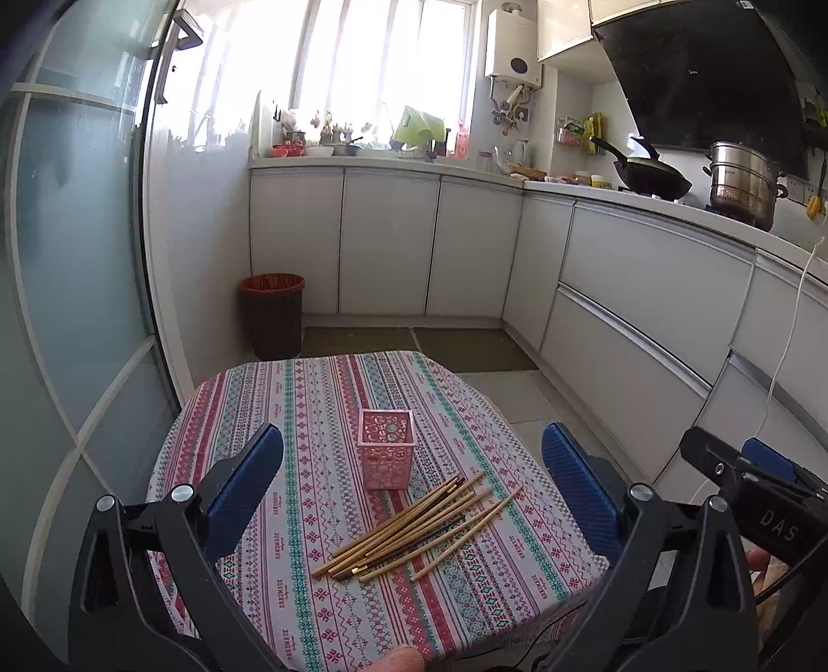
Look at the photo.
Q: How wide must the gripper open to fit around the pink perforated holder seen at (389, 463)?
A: ~2.7 inches
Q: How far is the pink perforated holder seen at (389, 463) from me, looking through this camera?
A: ~16.3 inches
